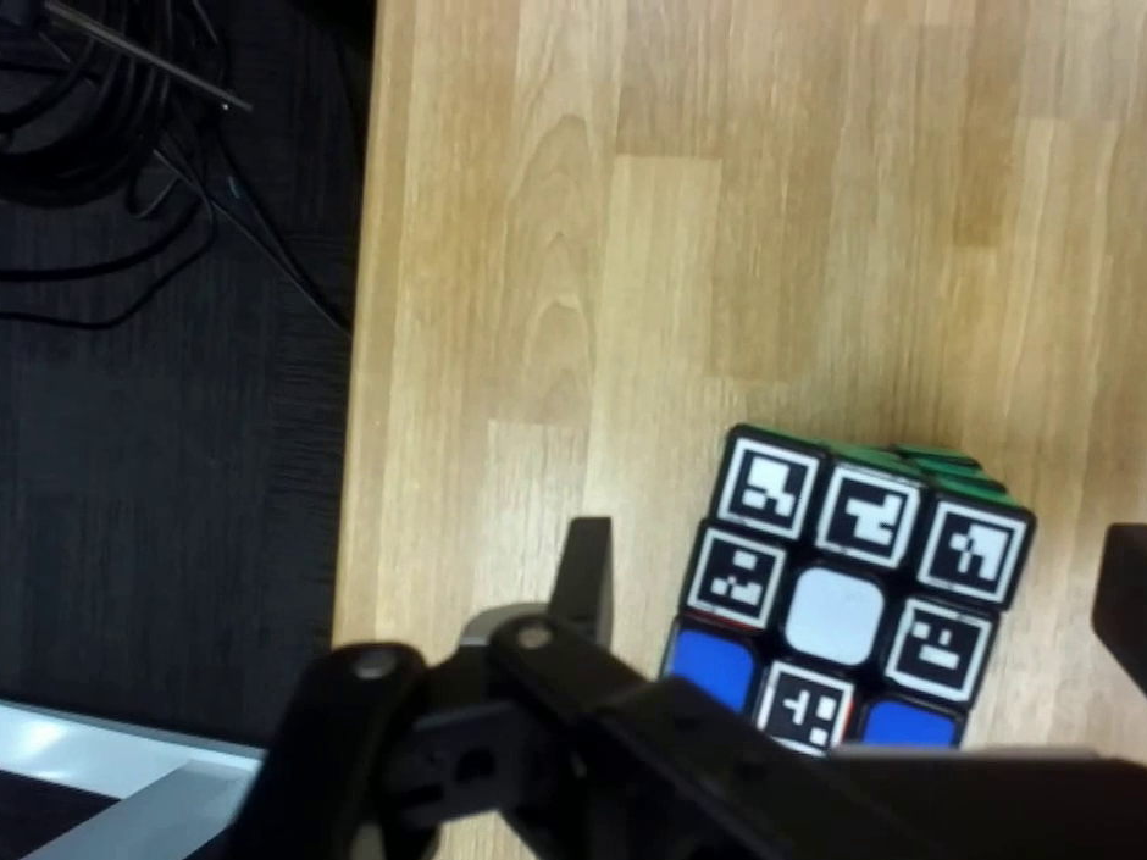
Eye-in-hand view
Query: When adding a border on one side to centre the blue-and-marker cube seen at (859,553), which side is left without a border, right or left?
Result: Left.
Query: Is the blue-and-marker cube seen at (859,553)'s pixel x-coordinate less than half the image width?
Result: No.
